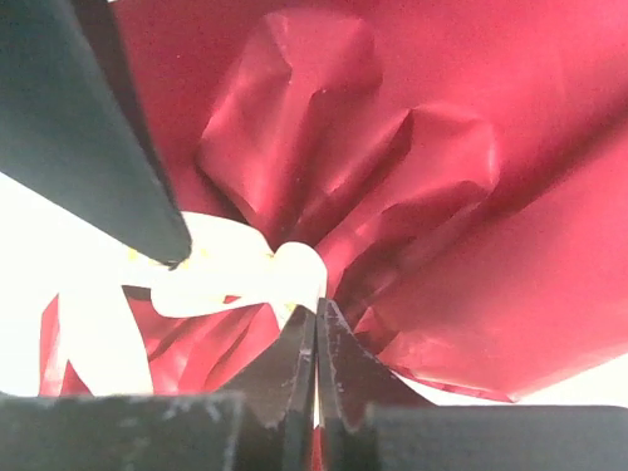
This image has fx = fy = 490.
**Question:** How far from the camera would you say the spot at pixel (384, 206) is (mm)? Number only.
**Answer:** 175

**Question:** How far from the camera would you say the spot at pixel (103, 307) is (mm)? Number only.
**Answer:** 171

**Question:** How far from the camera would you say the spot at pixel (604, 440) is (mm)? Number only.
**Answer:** 33

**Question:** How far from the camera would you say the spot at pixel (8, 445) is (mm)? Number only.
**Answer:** 34

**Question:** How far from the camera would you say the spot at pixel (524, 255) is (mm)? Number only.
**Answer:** 138

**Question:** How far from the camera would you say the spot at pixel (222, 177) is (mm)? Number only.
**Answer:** 174

